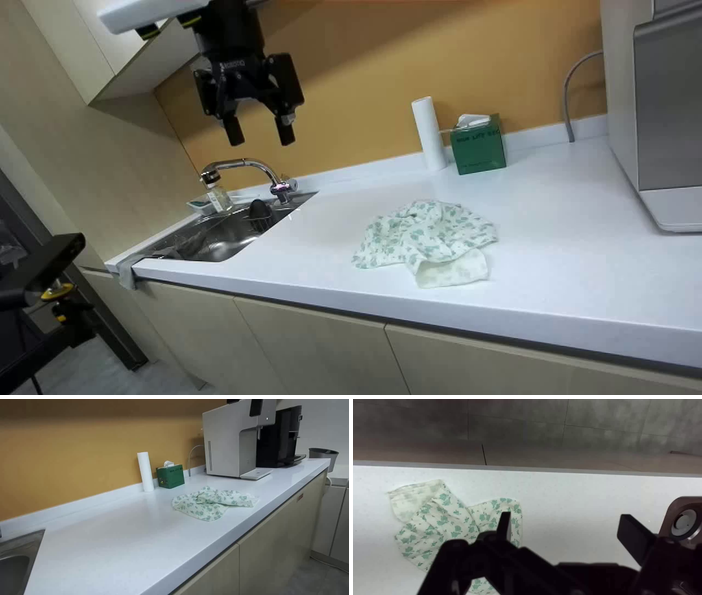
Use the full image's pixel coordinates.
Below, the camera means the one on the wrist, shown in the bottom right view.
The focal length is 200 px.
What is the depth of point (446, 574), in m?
0.086
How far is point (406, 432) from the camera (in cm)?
111.3
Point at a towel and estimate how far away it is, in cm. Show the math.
Position in the image: (437, 524)
Opposite edges: (398, 531), (520, 507)
Size in the image = √((520 - 398)² + (531 - 507)²) = 124 px
Real size ≈ 25.4 cm
Depth = focal length × real size / size in the image = 200 × 25.4 / 124 = 41.0 cm
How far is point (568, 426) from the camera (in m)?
1.311
